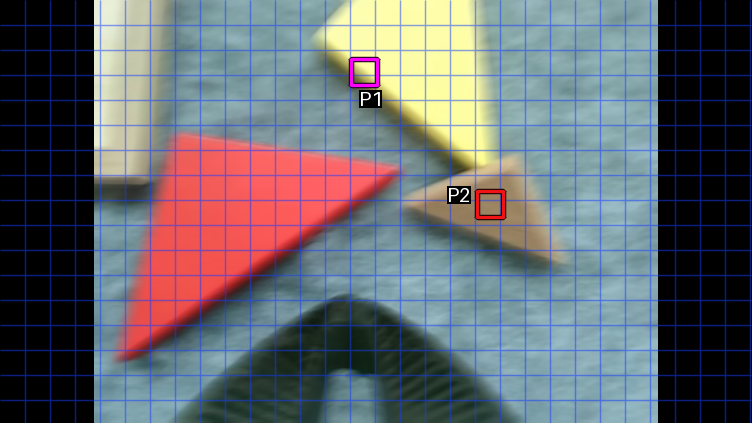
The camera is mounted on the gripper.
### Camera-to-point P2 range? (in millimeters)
125 mm

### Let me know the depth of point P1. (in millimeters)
136 mm

